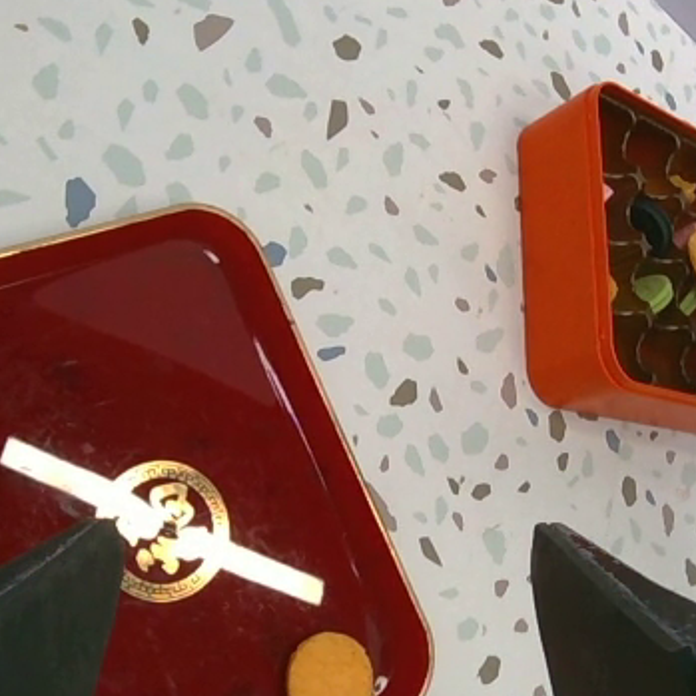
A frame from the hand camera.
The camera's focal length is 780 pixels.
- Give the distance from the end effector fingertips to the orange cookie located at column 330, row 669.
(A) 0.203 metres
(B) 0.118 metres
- (A) 0.203 metres
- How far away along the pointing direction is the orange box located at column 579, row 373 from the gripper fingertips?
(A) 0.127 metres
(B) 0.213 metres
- (B) 0.213 metres
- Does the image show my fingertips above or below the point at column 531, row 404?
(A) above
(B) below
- (B) below
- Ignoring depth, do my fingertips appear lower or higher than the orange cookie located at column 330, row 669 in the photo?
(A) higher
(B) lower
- (A) higher
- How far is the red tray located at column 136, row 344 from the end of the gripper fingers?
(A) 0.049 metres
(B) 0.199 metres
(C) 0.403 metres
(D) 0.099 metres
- (B) 0.199 metres
